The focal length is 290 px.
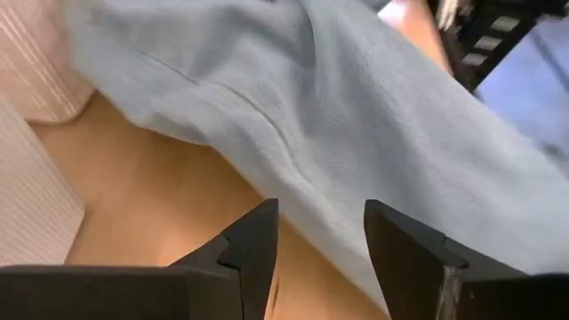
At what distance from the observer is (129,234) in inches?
9.50

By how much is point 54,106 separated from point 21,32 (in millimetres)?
71

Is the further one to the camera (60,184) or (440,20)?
(440,20)

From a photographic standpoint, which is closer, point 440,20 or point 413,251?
point 413,251

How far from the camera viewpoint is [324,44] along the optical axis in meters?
0.22

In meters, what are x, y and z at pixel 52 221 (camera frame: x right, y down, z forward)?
(-0.164, 0.041, 0.200)

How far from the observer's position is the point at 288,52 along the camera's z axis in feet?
0.75

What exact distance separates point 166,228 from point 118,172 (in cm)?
7.5

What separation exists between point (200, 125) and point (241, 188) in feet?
0.33

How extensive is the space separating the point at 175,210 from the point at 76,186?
0.09 m

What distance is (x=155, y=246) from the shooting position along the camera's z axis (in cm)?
23.9

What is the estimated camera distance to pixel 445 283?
0.06 meters

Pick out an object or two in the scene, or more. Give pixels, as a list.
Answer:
- denim garment (356,116)

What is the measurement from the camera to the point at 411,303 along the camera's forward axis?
0.230ft

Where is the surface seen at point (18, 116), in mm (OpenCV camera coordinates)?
(-148, -26, 157)

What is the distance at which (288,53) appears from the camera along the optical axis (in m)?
0.23

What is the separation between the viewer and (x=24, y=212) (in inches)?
6.90

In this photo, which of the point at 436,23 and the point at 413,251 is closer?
the point at 413,251
